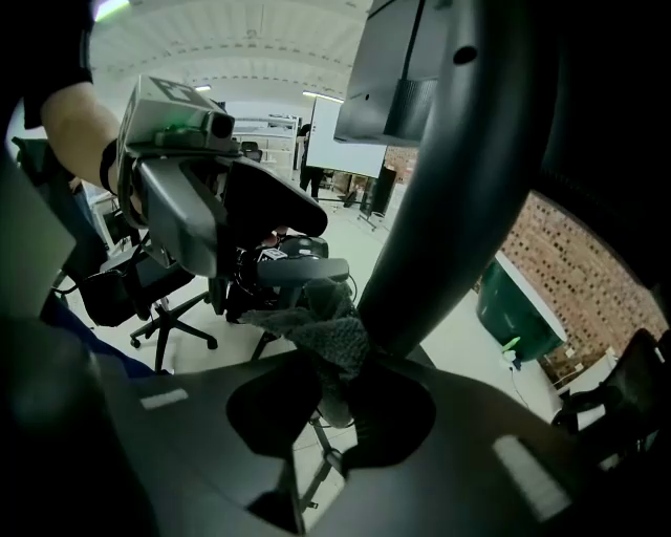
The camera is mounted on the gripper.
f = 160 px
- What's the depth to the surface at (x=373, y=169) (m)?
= 2.148
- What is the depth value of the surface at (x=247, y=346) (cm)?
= 76.6
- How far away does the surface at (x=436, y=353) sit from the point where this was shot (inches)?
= 40.7
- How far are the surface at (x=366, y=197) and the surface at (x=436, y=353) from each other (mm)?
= 2920
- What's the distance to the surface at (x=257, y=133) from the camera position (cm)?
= 307.0
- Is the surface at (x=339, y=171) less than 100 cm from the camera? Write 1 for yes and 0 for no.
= 0
